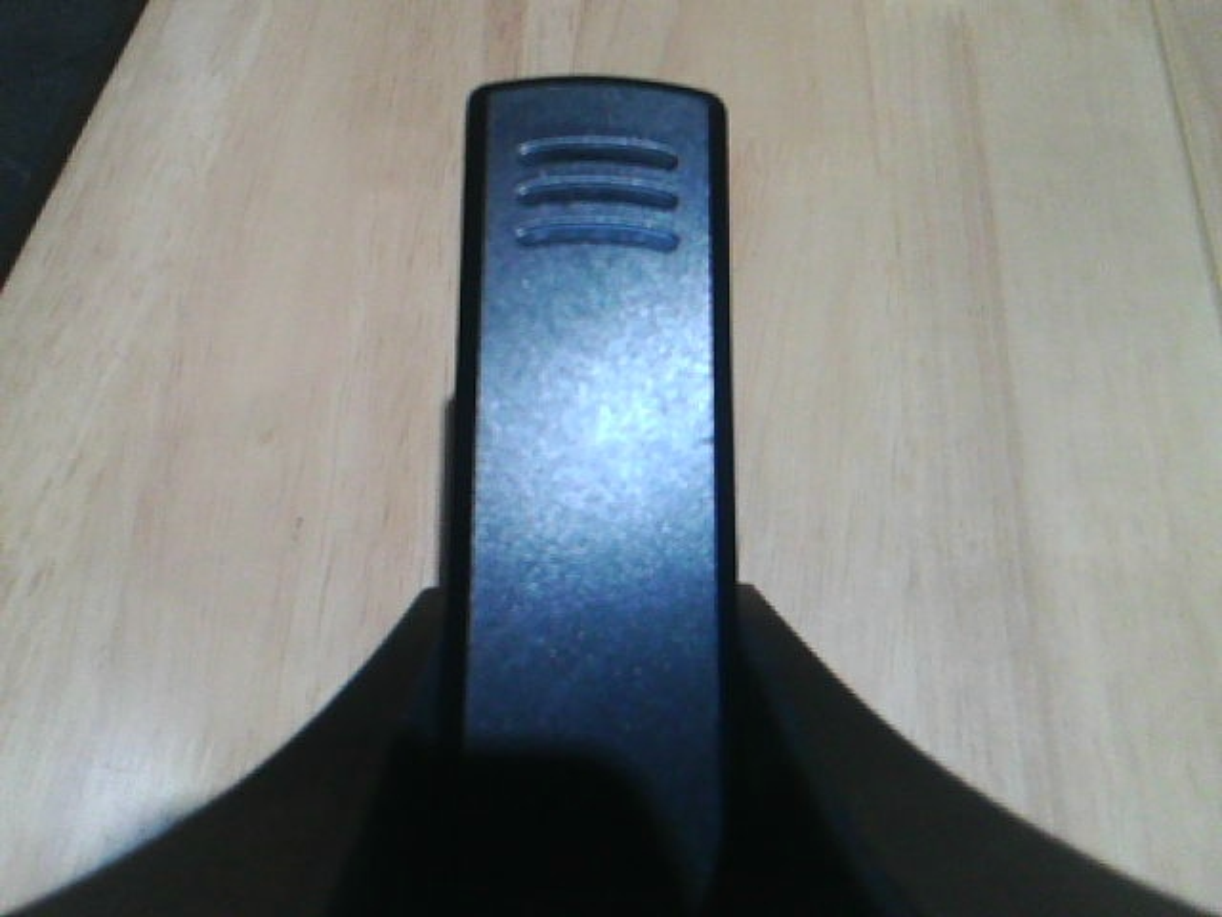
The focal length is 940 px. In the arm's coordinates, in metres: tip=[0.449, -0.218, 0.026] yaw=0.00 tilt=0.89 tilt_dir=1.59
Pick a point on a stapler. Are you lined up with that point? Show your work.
Stapler: pixel (596, 381)
Going straight down, the gripper lands at: (588, 656)
Error right in the picture ≈ 0.001 m
Error up in the picture ≈ 0.020 m
Picture right, in the arm's axes = (cos(yaw), sin(yaw)) = (cos(0.00), sin(0.00)) = (1.000, 0.000)
Picture up, in the arm's axes = (-sin(yaw), cos(yaw)) = (0.000, 1.000)
Move = error right × picture right + error up × picture up = 0.001 × (1.000, 0.000) + 0.020 × (0.000, 1.000) = (0.001, 0.020) m
New position = tip + move = (0.449, -0.218) + (0.001, 0.020) = (0.450, -0.198) m
Distance to move = √(0.001² + 0.020²) = 0.02002 m
Lined up (within 0.02 m)? 0.02002 ≥ 0.02, so no
